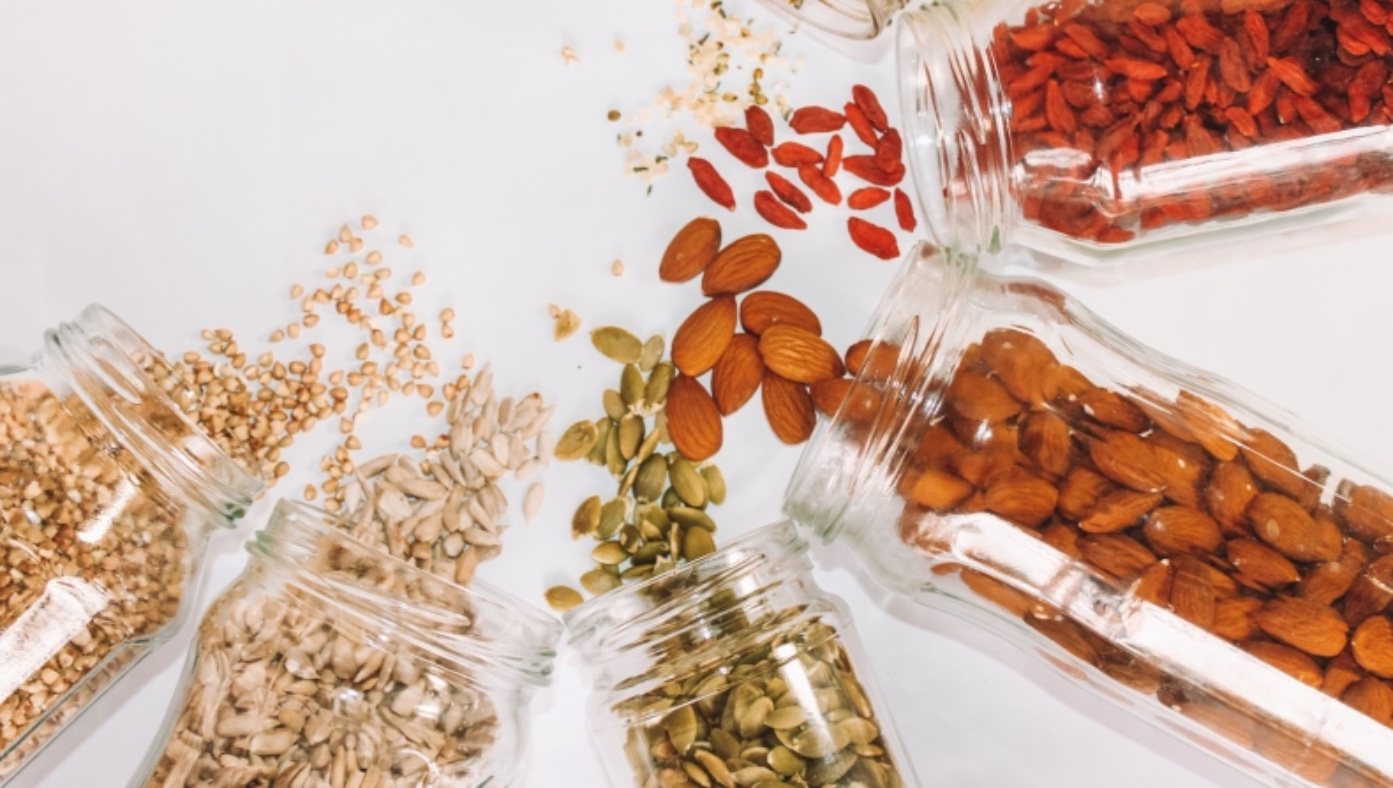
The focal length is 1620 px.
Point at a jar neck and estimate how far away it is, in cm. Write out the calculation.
Pixel: (900, 395)
Edge pixels: (819, 533), (960, 254)
Apparent size = sqrt((960 - 819)**2 + (533 - 254)**2) = 313 px
Actual size ~ 7.8 cm
Depth = focal length * actual size / apparent size = 1620 * 7.8 / 313 = 40.4 cm
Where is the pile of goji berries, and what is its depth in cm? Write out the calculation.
Pixel: (819, 168)
Edge pixels: (690, 157), (903, 178)
Apparent size = sqrt((903 - 690)**2 + (178 - 157)**2) = 214 px
Actual size ~ 6.2 cm
Depth = focal length * actual size / apparent size = 1620 * 6.2 / 214 = 46.9 cm
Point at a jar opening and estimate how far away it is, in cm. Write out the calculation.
Pixel: (147, 411)
Edge pixels: (64, 323), (242, 513)
Apparent size = sqrt((242 - 64)**2 + (513 - 323)**2) = 260 px
Actual size ~ 6.4 cm
Depth = focal length * actual size / apparent size = 1620 * 6.4 / 260 = 39.9 cm
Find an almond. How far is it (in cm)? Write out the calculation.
Pixel: (1303, 626)
Edge pixels: (1254, 614), (1346, 639)
Apparent size = sqrt((1346 - 1254)**2 + (639 - 614)**2) = 95 px
Actual size ~ 2.2 cm
Depth = focal length * actual size / apparent size = 1620 * 2.2 / 95 = 37.5 cm
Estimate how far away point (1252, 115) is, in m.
0.406
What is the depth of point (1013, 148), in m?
0.417
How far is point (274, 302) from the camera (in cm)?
47.2
